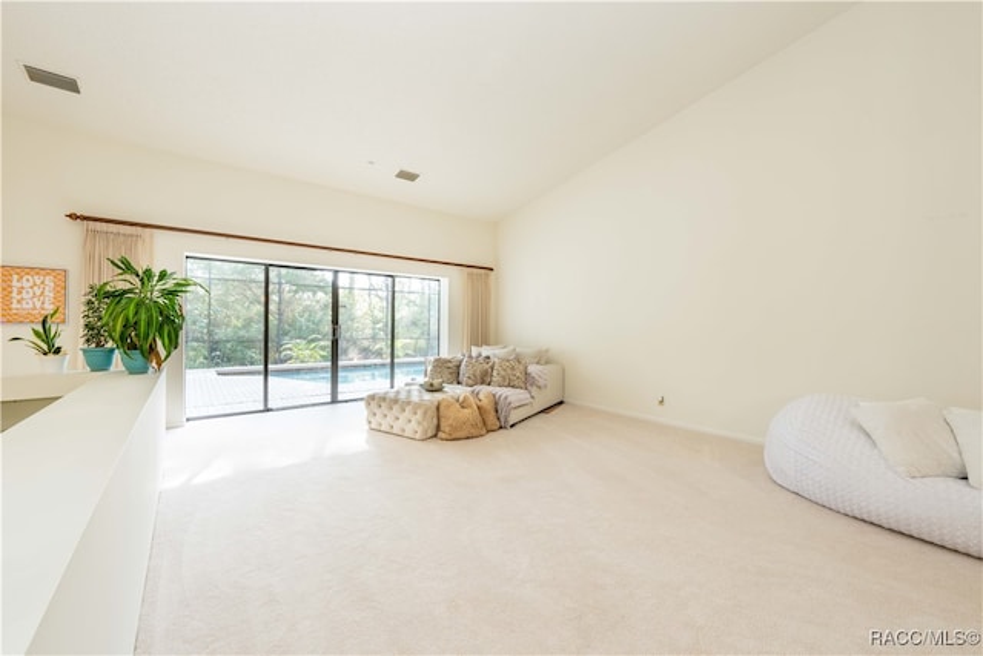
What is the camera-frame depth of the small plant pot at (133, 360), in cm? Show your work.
Edge pixels: (121, 362), (149, 362)
Real size across the view ~ 18.9 cm
Size in the image = 149 - 121 = 28 px
Focal length ~ 390 px
Distance from the camera = focal length * real size / size in the image = 390 * 18.9 / 28 = 263.2 cm
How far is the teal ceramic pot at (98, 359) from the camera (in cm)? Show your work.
Edge pixels: (81, 352), (115, 352)
Real size across the view ~ 23.3 cm
Size in the image = 115 - 81 = 34 px
Distance from the camera = focal length * real size / size in the image = 390 * 23.3 / 34 = 267.3 cm
